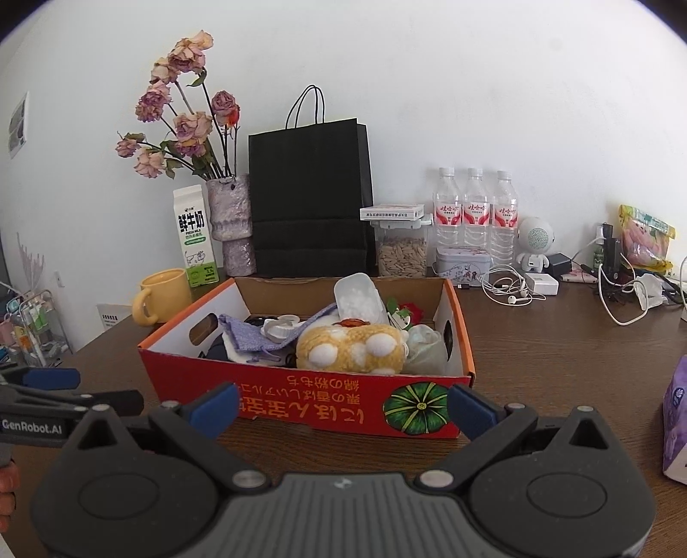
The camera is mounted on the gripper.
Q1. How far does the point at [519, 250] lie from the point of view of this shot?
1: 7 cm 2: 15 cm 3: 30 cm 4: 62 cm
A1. 4

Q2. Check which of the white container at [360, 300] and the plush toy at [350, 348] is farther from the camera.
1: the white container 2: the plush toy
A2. 1

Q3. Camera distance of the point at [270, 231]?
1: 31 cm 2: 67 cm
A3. 2

